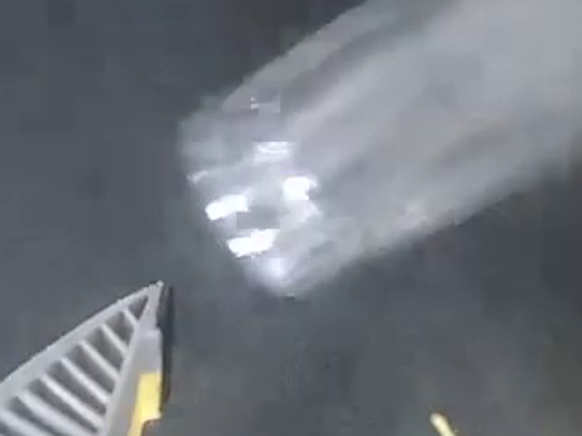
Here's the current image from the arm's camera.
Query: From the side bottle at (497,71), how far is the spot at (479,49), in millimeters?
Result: 6
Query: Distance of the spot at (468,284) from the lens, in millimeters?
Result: 196
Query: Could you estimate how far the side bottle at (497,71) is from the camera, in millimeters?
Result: 176
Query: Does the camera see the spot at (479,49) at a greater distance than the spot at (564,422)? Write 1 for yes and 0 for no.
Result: 0
